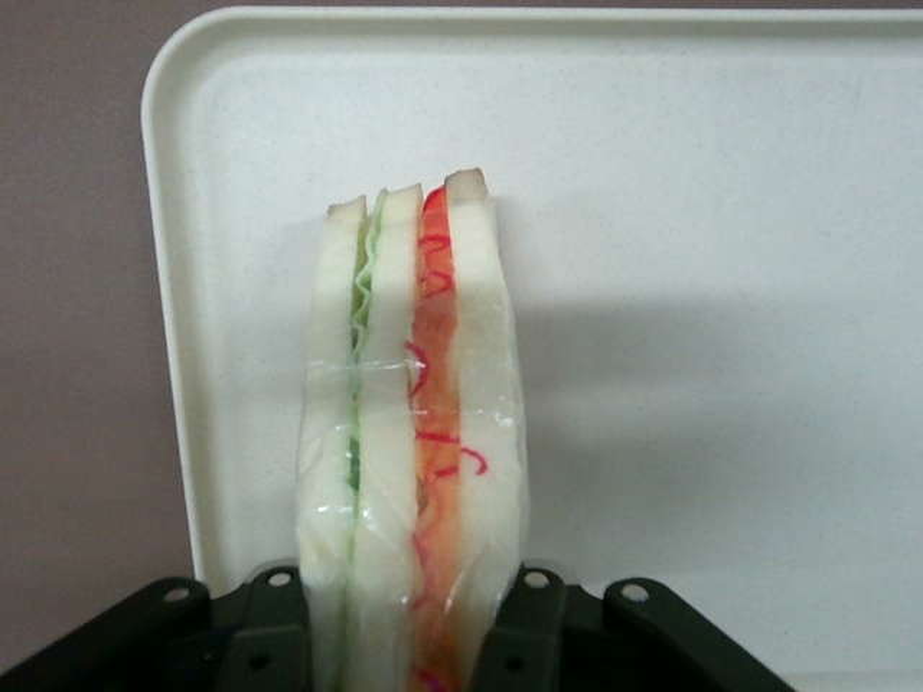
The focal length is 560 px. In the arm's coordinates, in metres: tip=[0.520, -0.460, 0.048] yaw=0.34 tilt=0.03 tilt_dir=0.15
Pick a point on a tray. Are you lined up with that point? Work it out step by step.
Tray: pixel (703, 173)
Spot straight below the gripper: (428, 473)
Gap right in the picture ≈ 0.097 m
Gap up in the picture ≈ 0.107 m
Picture right, in the arm's axes = (cos(yaw), sin(yaw)) = (cos(0.34), sin(0.34)) = (0.943, 0.333)
Picture up, in the arm's axes = (-sin(yaw), cos(yaw)) = (-0.333, 0.943)
Move = gap right × picture right + gap up × picture up = 0.097 × (0.943, 0.333) + 0.107 × (-0.333, 0.943) = (0.056, 0.133) m
New position = tip + move = (0.520, -0.460) + (0.056, 0.133) = (0.576, -0.327) m
Distance to move = √(0.056² + 0.133²) = 0.144 m
Lined up (within 0.02 m)? 0.144 ≥ 0.02, so no
